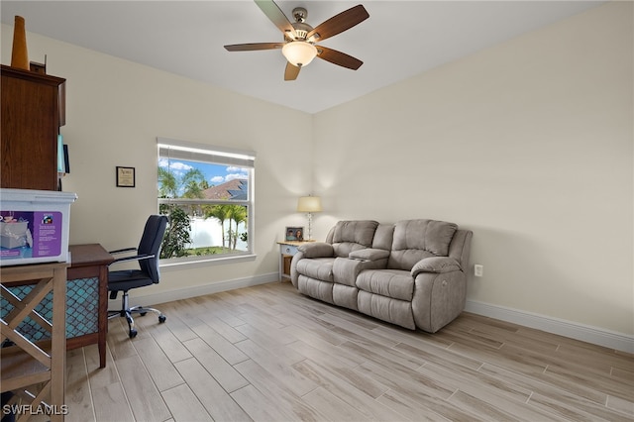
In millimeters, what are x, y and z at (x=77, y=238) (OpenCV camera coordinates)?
(-2418, 275, 2971)

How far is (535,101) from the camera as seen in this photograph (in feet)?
9.09

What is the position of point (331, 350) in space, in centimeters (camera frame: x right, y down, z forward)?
(11, 111, 234)

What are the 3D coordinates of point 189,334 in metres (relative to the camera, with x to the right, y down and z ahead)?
(-1.14, 1.10, 2.62)

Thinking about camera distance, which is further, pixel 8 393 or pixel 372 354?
pixel 372 354

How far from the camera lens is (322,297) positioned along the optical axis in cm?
339

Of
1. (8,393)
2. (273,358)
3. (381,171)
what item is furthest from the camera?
(381,171)

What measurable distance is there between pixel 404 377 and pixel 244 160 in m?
3.38

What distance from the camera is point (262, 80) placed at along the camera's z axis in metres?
3.76

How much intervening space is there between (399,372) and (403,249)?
1531mm

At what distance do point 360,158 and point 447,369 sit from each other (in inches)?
117

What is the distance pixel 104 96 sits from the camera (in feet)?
10.3

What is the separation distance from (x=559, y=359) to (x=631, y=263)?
965 millimetres

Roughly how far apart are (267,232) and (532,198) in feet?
10.9

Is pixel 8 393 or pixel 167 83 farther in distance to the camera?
pixel 167 83

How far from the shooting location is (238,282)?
4125 millimetres

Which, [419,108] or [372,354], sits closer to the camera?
[372,354]

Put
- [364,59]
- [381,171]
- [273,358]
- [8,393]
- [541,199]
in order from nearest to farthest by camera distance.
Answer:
[8,393], [273,358], [541,199], [364,59], [381,171]

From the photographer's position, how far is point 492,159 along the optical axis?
9.98ft

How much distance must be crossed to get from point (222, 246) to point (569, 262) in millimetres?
3876

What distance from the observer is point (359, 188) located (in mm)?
4336

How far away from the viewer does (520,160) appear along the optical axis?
9.38 feet

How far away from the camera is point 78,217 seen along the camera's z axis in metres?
2.98
